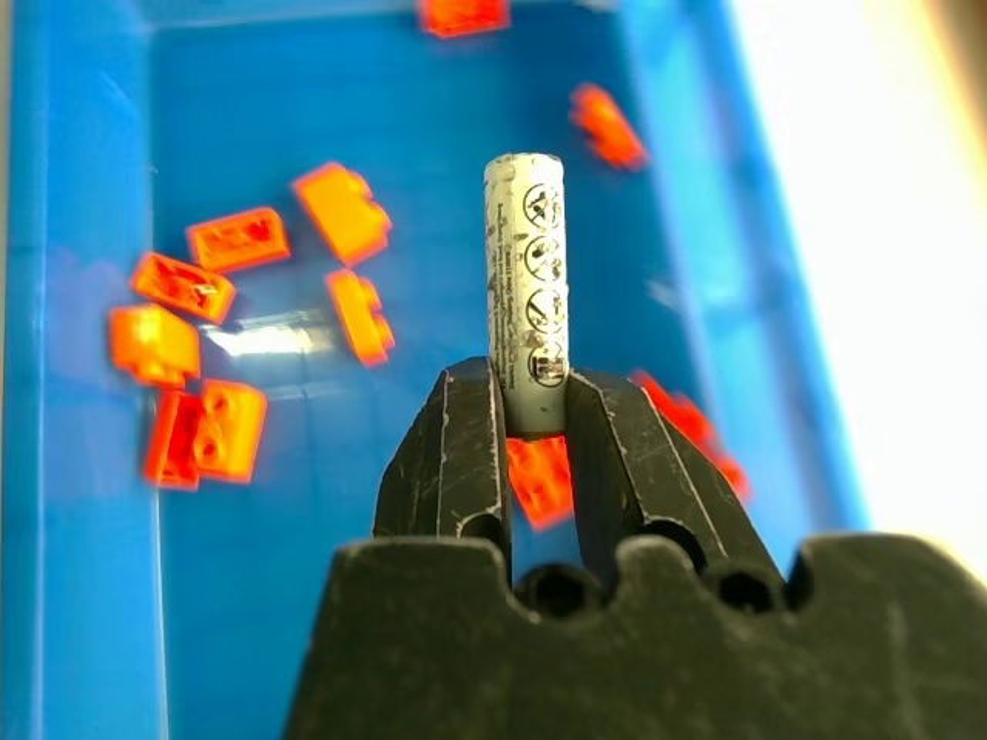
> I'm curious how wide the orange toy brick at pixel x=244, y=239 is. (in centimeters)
1.8 centimeters
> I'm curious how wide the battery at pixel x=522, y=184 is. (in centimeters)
1.4 centimeters
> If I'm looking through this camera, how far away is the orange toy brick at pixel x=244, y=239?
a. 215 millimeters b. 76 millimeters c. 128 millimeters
a. 215 millimeters
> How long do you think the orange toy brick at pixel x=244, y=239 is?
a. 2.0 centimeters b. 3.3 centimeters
b. 3.3 centimeters
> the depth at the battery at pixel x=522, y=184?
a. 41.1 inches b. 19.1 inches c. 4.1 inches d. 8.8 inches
c. 4.1 inches
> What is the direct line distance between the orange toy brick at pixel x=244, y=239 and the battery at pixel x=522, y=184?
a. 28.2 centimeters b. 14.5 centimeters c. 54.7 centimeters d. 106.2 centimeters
b. 14.5 centimeters
